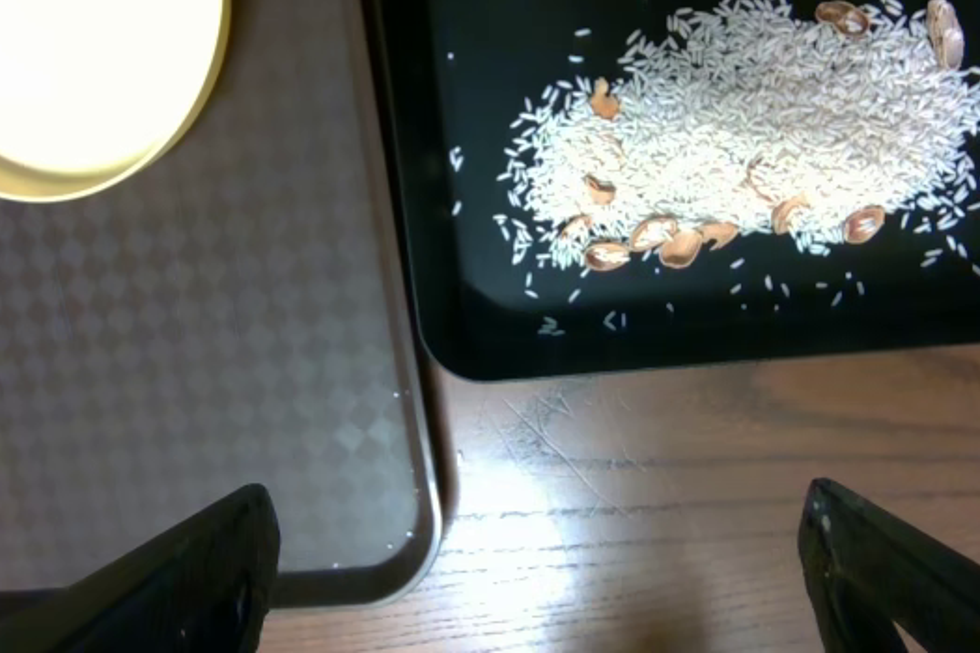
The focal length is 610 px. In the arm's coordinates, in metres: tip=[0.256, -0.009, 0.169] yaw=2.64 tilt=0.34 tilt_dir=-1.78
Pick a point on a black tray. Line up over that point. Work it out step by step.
Black tray: at (504, 25)
Spot straight below the gripper: (568, 357)
Gap right in the picture ≈ -0.029 m
Gap up in the picture ≈ 0.142 m
Picture right, in the arm's axes = (cos(yaw), sin(yaw)) = (cos(2.64), sin(2.64)) = (-0.877, 0.481)
Picture up, in the arm's axes = (-sin(yaw), cos(yaw)) = (-0.481, -0.877)
Move = gap right × picture right + gap up × picture up = -0.029 × (-0.877, 0.481) + 0.142 × (-0.481, -0.877) = (-0.043, -0.138) m
Goal = tip + move = (0.256, -0.009) + (-0.043, -0.138) = (0.213, -0.147) m
Length of the move = √((-0.043)² + (-0.138)²) = 0.145 m
Lined up before moving (within 0.02 m)? 0.145 ≥ 0.02, so no
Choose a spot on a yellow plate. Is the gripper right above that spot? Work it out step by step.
Yellow plate: at (77, 62)
Spot straight below the gripper: (568, 357)
Gap right in the picture ≈ -0.230 m
Gap up in the picture ≈ 0.133 m
Picture right, in the arm's axes = (cos(yaw), sin(yaw)) = (cos(2.64), sin(2.64)) = (-0.877, 0.481)
Picture up, in the arm's axes = (-sin(yaw), cos(yaw)) = (-0.481, -0.877)
Move = gap right × picture right + gap up × picture up = -0.230 × (-0.877, 0.481) + 0.133 × (-0.481, -0.877) = (0.138, -0.227) m
Goal = tip + move = (0.256, -0.009) + (0.138, -0.227) = (0.394, -0.236) m
Length of the move = √(0.138² + (-0.227)²) = 0.266 m
Lined up (within 0.02 m)? 0.266 ≥ 0.02, so no
